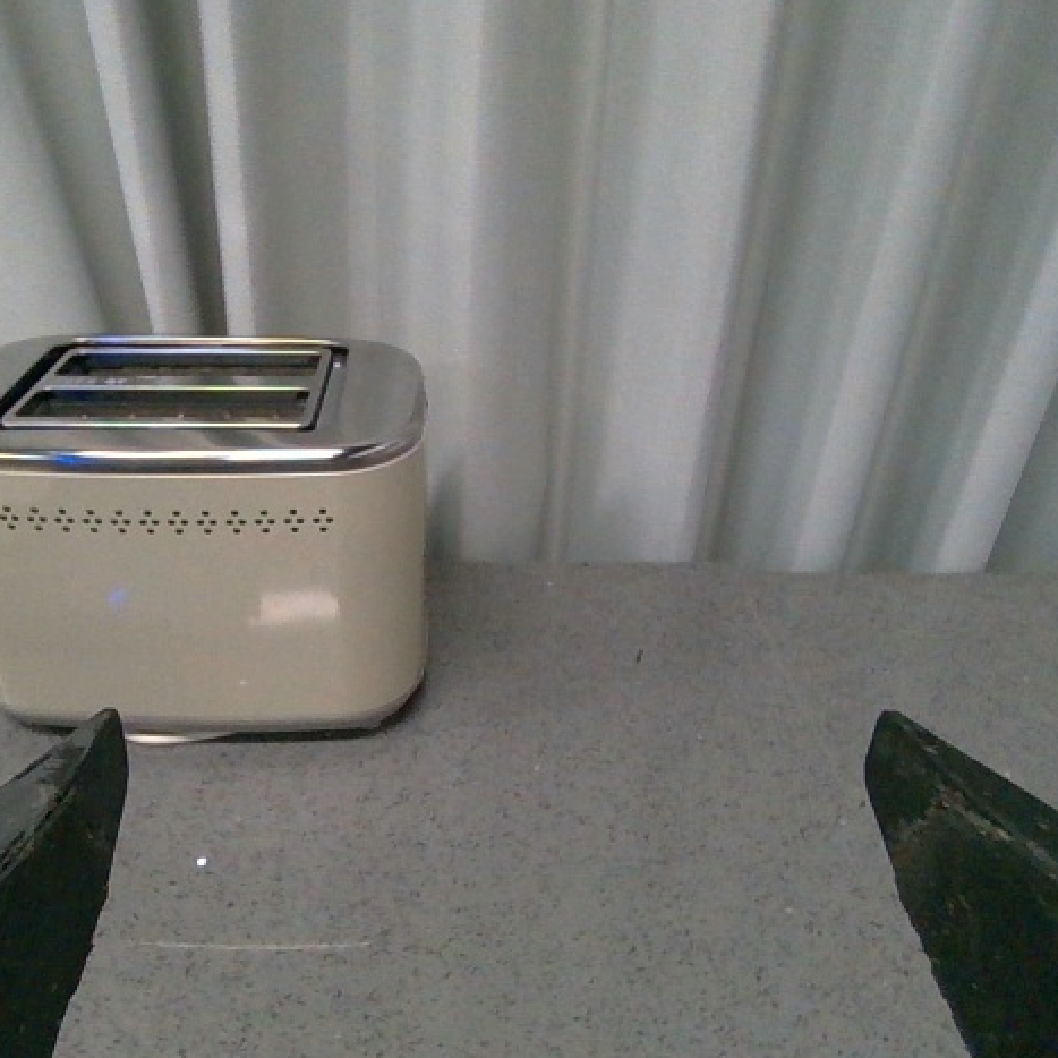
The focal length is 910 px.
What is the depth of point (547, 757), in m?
0.483
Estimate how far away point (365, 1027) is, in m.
0.357
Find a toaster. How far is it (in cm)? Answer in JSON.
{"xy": [189, 542], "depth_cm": 41.8}
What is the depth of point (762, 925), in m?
0.394
